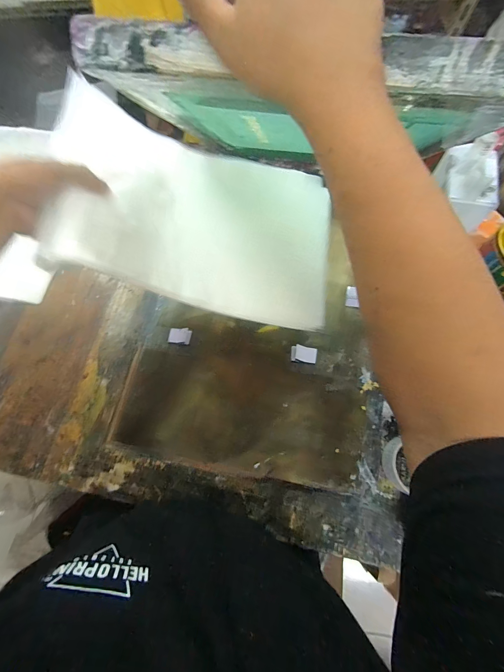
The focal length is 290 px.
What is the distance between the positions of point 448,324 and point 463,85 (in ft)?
0.544

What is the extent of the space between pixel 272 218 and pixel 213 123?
0.157m

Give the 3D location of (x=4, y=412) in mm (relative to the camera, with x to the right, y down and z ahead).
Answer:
(-435, 134, 508)

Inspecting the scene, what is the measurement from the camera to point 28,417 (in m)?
0.501

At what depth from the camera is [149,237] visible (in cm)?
38.1

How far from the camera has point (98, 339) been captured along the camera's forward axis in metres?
0.540

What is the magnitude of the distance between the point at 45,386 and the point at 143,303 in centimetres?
22.5

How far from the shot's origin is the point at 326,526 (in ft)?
1.390

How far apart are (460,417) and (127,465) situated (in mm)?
468

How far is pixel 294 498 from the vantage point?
43.6 cm

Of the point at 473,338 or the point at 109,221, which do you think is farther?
the point at 109,221

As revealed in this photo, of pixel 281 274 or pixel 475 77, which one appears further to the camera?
pixel 281 274

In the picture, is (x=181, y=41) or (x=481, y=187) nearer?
(x=181, y=41)

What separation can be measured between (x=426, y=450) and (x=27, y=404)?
0.603m

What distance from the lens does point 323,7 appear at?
0.166m

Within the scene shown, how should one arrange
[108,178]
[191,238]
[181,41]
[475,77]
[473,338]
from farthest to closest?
[191,238] > [108,178] > [181,41] > [475,77] > [473,338]

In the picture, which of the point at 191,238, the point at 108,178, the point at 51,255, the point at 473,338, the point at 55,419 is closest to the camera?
the point at 473,338

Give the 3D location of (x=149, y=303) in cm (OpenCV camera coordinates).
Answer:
(-19.7, -6.2, 55.5)

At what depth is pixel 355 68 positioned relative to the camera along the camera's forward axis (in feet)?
0.547

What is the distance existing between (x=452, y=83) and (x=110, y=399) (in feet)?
1.845

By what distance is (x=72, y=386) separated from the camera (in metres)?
0.514

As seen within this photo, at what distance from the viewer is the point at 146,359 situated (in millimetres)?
533

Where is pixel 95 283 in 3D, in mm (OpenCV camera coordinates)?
(-308, -104, 572)
